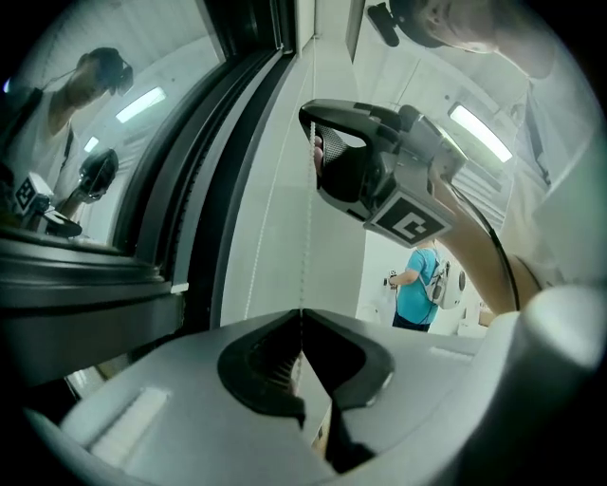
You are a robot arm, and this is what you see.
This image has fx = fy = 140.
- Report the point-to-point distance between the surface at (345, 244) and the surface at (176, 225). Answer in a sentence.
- My estimate is 0.257 metres.
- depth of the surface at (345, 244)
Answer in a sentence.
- I'd estimate 0.227 metres.
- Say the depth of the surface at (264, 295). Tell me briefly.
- 0.225 metres, roughly.
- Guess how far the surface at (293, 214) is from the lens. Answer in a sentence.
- I'd estimate 0.240 metres.
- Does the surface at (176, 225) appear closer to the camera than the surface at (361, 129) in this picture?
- no
